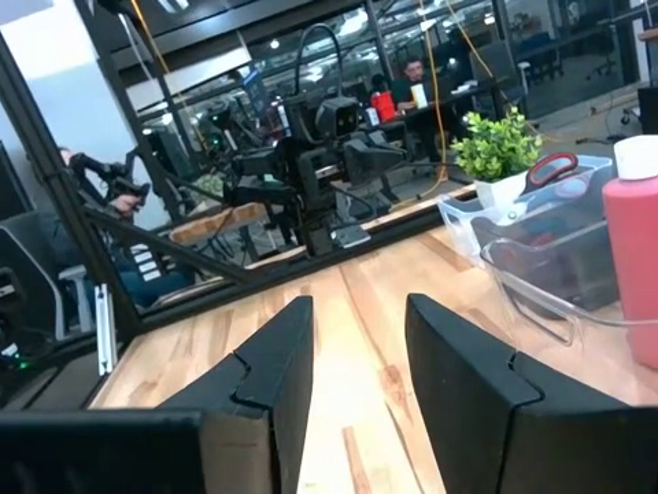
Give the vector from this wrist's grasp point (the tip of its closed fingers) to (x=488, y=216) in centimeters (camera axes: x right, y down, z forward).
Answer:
(17.8, -5.5, 41.7)

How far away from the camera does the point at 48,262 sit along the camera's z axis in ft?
8.327

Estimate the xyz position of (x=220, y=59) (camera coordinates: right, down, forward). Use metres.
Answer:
(-0.872, -1.497, 3.550)

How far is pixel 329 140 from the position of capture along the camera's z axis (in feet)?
2.100

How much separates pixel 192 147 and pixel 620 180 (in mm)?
3254

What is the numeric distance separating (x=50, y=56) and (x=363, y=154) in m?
3.835

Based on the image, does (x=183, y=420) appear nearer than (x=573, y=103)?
Yes

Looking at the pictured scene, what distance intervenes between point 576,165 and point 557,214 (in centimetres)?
11.2

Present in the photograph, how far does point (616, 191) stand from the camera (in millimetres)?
300

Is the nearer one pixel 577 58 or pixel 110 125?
pixel 110 125

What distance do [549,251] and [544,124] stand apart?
4787 millimetres

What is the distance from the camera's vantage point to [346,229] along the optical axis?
2.769 feet

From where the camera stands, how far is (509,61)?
14.481 feet

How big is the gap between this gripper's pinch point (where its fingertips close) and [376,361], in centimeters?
37.1

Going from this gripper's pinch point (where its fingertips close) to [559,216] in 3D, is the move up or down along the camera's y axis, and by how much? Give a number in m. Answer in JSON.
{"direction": "up", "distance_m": 0.055}

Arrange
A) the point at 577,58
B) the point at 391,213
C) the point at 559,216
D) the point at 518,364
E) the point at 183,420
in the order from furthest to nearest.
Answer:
the point at 577,58
the point at 391,213
the point at 559,216
the point at 518,364
the point at 183,420

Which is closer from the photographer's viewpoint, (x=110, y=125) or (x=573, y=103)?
(x=110, y=125)

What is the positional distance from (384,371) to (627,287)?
0.224 m

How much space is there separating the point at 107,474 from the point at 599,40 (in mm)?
5599

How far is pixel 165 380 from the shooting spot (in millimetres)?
587

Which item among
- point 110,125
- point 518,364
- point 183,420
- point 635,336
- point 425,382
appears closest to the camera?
point 183,420

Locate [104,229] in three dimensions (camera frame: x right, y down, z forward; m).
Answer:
(-0.386, -0.030, 0.763)

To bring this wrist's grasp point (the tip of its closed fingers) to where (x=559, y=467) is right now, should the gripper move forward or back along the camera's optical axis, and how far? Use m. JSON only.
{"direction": "back", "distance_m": 0.059}

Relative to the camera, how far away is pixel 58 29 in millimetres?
3369

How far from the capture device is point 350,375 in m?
0.459

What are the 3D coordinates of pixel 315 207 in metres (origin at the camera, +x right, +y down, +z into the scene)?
(-0.022, -0.065, 0.745)

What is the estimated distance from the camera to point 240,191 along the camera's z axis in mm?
892
